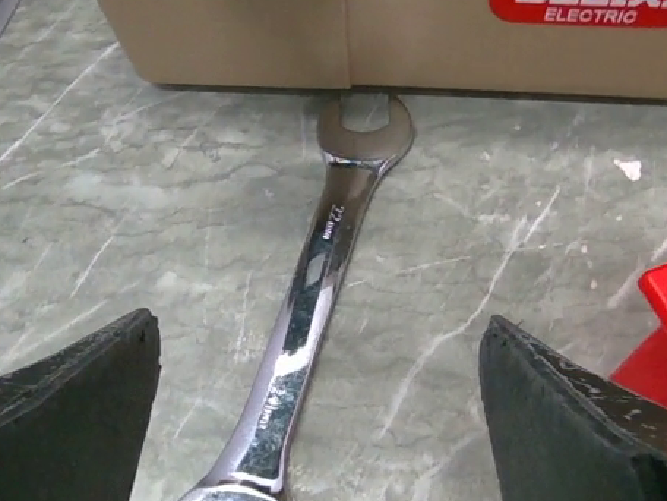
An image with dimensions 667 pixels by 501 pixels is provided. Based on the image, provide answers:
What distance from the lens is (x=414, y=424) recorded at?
0.227 m

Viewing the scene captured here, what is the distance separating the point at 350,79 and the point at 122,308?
142 mm

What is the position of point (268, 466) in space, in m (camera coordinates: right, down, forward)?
(-0.022, 0.074, 0.217)

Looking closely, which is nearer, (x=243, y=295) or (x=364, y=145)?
(x=243, y=295)

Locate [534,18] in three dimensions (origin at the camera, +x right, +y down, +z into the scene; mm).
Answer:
(79, -91, 245)

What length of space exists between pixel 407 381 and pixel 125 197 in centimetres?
15.0

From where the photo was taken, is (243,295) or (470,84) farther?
(470,84)

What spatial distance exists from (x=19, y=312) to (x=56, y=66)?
0.458ft

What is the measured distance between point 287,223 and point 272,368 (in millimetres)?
66

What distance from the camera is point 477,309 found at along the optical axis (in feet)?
0.812

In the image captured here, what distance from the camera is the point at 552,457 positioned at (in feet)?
0.318

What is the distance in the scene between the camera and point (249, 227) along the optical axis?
273 mm

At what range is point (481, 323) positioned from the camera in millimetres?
244

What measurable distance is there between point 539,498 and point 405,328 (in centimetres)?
14.2

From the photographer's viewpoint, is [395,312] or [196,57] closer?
[395,312]

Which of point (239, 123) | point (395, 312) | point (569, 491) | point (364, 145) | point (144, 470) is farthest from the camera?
point (239, 123)

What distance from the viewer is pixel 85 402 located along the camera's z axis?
107 mm

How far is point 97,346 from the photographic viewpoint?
0.380 ft

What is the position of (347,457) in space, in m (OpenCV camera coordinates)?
(0.005, 0.073, 0.223)

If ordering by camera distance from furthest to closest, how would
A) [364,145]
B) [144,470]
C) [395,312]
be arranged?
[364,145] → [395,312] → [144,470]

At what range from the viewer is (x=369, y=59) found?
0.277m

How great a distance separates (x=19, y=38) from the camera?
341 mm

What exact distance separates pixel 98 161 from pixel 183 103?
5.0cm
